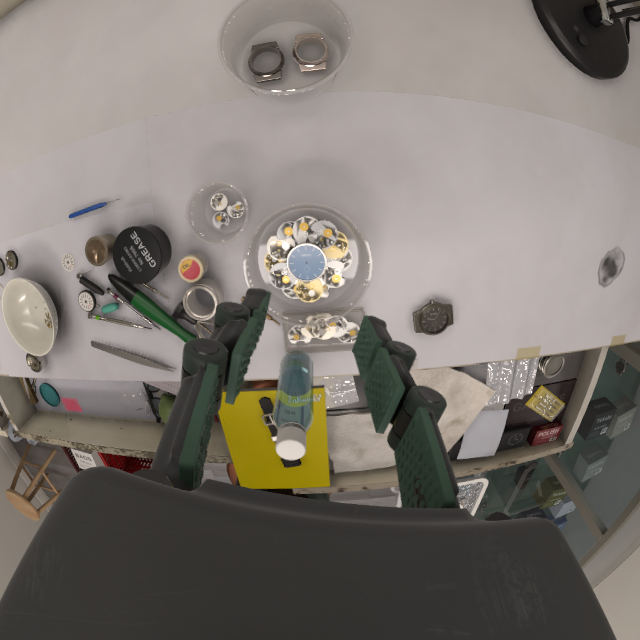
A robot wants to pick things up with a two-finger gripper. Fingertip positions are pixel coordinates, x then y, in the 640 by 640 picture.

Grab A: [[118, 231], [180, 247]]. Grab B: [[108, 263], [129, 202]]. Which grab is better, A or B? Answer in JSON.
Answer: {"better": "A", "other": "slips"}

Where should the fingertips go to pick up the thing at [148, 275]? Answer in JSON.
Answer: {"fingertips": [[133, 215], [160, 285]]}

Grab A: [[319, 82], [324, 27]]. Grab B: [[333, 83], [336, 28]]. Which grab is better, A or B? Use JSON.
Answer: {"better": "A", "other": "slips"}

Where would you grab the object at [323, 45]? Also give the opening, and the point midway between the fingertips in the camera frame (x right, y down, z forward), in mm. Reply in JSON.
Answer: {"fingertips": [[309, 18], [314, 92]], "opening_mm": 84, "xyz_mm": [-8, -249, 239]}

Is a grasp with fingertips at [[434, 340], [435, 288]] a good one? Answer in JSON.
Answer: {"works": true}

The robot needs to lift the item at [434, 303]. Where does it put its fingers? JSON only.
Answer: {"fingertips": [[408, 292], [452, 341]]}

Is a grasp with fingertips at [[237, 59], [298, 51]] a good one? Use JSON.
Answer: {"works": false, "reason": "blocked"}

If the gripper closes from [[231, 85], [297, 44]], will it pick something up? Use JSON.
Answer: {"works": false, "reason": "blocked"}

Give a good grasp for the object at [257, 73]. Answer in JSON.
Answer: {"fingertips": [[261, 31], [274, 98]]}

